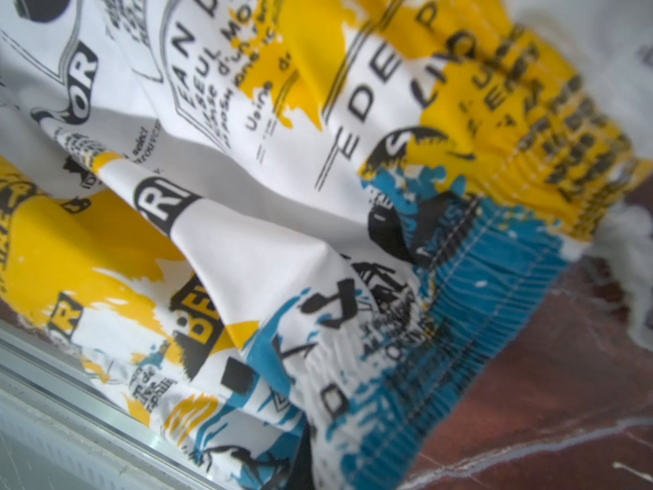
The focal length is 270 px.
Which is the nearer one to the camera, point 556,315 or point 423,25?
point 423,25

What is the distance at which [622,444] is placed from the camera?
92mm

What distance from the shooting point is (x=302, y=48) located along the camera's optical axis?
6.7 centimetres

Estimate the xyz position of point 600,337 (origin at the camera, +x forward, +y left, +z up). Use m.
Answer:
(0.084, -0.085, -0.027)

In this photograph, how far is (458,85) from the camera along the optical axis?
0.059 metres

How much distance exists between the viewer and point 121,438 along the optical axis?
0.197 meters

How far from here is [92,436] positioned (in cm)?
20.7

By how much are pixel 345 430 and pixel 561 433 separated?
0.092 metres

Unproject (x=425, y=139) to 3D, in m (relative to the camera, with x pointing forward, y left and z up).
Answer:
(0.063, -0.023, 0.023)

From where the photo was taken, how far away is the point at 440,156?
0.209 feet

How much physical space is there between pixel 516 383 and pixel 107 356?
0.150 meters

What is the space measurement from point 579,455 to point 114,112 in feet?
0.689

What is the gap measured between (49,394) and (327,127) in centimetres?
28.2

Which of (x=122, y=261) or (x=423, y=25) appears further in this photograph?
(x=122, y=261)

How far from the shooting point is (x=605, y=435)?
93 mm

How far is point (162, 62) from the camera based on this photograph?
83mm

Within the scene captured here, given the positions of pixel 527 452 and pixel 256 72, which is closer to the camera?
pixel 256 72
